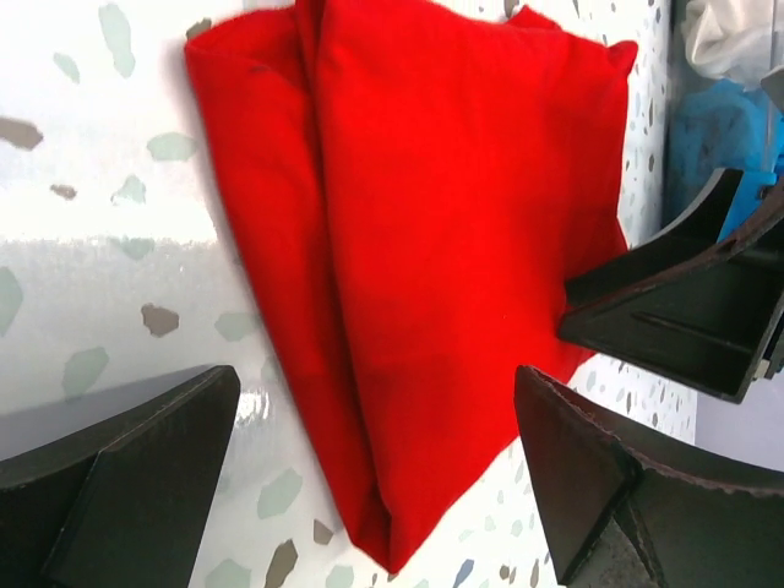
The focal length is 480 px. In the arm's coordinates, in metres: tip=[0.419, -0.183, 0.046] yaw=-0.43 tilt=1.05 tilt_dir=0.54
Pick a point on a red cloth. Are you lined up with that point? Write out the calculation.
Red cloth: pixel (418, 156)
Going straight down, the gripper lands at: (324, 366)
Offset right in the picture ~ 0.033 m
Offset up in the picture ~ 0.077 m
Picture right, in the arm's axes = (cos(yaw), sin(yaw)) = (cos(-0.43), sin(-0.43)) = (0.909, -0.417)
Picture up, in the arm's axes = (-sin(yaw), cos(yaw)) = (0.417, 0.909)
Move = offset right * picture right + offset up * picture up = 0.033 * (0.909, -0.417) + 0.077 * (0.417, 0.909) = (0.062, 0.056) m
Target = tip + move = (0.419, -0.183) + (0.062, 0.056) = (0.481, -0.127) m
Distance to move = sqrt(0.062**2 + 0.056**2) = 0.084 m
Lined up (within 0.02 m)? 0.084 >= 0.02, so no
